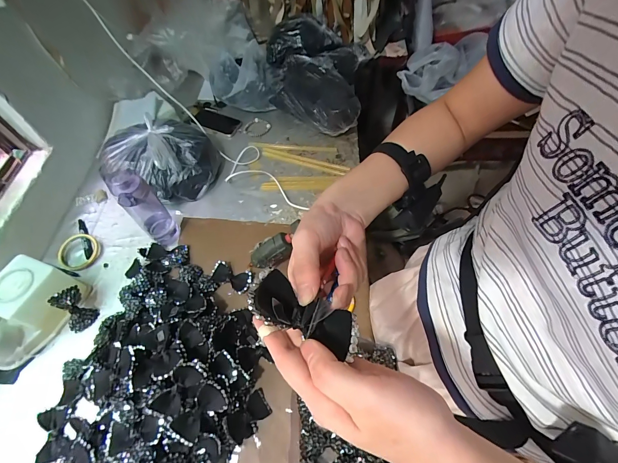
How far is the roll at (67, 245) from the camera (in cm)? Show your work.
Endpoints: (57, 252), (101, 252)
Actual size ≈ 10.6 cm
Size in pixels = 101 - 57 = 44 px
Focal length ≈ 300 px
Depth = focal length · actual size / size in pixels = 300 · 10.6 / 44 = 72.3 cm
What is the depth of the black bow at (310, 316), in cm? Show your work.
Endpoints: (252, 291), (356, 351)
Actual size ≈ 9.2 cm
Size in pixels = √((356 - 252)² + (351 - 291)²) = 120 px
Depth = focal length · actual size / size in pixels = 300 · 9.2 / 120 = 23.0 cm
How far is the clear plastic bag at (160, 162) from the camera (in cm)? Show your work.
Endpoints: (108, 138), (215, 183)
Actual size ≈ 31.4 cm
Size in pixels = √((215 - 108)² + (183 - 138)²) = 116 px
Depth = focal length · actual size / size in pixels = 300 · 31.4 / 116 = 81.2 cm
